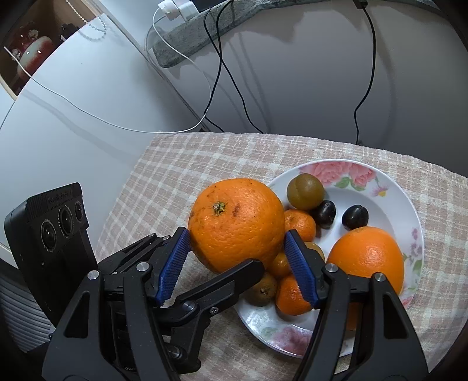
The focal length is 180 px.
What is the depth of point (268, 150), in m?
0.240
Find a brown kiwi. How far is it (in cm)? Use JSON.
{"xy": [261, 289], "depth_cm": 12.1}
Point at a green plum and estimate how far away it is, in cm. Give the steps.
Pixel: (304, 190)
Endpoints: (294, 177), (315, 208)
Span in pixels = sqrt((315 - 294)**2 + (208 - 177)**2) = 37 px
Actual span ~ 3.2 cm
Distance = focal length * actual span / span in pixels = 180 * 3.2 / 37 = 15.6 cm
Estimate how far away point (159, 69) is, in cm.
39.3
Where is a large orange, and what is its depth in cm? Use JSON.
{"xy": [237, 223], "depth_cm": 10.4}
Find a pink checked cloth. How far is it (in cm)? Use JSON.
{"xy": [204, 164], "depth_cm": 28.1}
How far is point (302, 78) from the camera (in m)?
0.280
